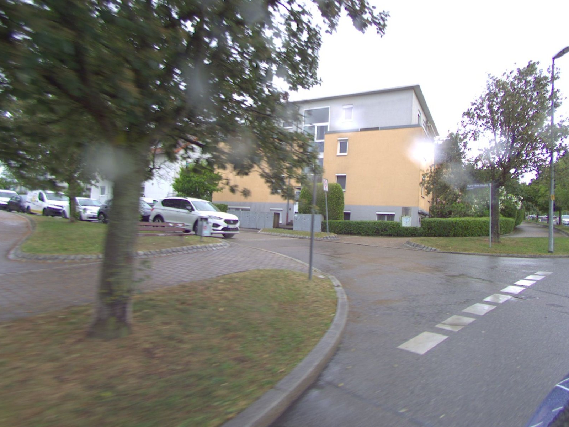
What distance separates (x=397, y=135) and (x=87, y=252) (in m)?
21.9

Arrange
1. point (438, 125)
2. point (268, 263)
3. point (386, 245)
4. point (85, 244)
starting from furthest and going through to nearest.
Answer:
point (438, 125) → point (386, 245) → point (85, 244) → point (268, 263)

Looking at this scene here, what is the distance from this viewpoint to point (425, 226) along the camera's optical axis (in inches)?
844

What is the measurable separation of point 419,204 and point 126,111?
77.1 feet

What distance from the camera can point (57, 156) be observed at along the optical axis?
4.17 metres

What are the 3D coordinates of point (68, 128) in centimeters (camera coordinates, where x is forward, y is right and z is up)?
(413, -253, 96)

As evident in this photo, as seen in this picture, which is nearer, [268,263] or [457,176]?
[268,263]

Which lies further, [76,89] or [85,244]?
[85,244]

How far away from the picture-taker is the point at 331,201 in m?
22.6

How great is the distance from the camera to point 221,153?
4707 millimetres

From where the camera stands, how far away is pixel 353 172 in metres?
26.7

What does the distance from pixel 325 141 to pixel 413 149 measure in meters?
6.76

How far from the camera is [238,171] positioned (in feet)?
16.8

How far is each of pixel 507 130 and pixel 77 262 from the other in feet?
51.7

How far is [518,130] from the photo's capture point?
48.2 feet

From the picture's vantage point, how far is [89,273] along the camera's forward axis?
6994 millimetres

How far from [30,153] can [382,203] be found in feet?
77.5

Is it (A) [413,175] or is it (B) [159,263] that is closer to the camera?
(B) [159,263]

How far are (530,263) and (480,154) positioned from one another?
722cm

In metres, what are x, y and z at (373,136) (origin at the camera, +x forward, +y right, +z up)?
(26.07, 6.64, 5.50)

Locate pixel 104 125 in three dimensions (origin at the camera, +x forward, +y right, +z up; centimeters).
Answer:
(452, -231, 109)

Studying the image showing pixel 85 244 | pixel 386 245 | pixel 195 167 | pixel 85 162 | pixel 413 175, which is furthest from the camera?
pixel 413 175

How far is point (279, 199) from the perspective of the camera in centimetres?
2979
